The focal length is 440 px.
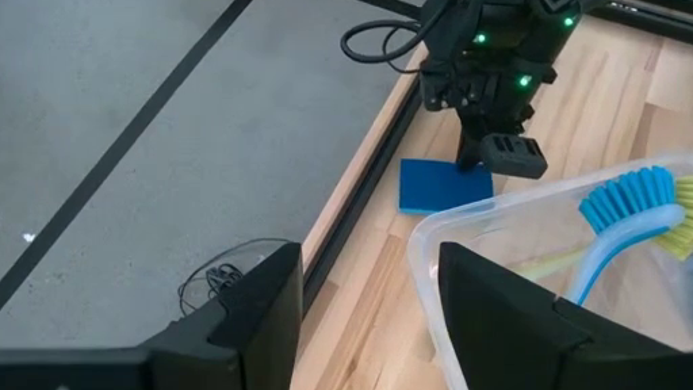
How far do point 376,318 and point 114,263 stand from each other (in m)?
1.20

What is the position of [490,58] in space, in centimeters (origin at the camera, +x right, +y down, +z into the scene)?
(12.4, -11.7, 37.9)

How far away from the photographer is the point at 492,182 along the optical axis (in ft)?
1.65

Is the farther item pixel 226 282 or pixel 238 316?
pixel 226 282

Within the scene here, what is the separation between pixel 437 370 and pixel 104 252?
128.5cm

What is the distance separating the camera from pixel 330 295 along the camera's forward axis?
0.47 meters

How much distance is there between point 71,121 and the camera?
1.61m

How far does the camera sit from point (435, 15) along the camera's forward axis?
36.2 cm

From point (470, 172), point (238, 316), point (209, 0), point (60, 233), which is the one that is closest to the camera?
point (238, 316)

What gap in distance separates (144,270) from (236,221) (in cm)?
32.0

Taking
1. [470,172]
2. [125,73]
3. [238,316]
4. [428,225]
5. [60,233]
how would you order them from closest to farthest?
[238,316]
[428,225]
[470,172]
[60,233]
[125,73]

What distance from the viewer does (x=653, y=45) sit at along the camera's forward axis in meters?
0.58

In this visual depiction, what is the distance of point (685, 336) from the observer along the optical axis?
43.4 centimetres

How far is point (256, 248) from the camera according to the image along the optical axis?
1377mm

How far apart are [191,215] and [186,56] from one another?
0.71 metres

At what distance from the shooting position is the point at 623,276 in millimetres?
461

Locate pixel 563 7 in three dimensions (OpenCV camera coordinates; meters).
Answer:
(0.161, -0.139, 0.325)

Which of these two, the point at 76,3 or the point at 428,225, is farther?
the point at 76,3

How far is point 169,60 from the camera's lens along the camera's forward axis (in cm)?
172.1

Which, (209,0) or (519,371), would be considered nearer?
(519,371)

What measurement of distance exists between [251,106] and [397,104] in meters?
1.17

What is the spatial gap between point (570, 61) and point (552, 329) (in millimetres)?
611

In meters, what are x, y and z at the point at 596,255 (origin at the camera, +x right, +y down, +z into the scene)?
(0.193, 0.047, 0.344)
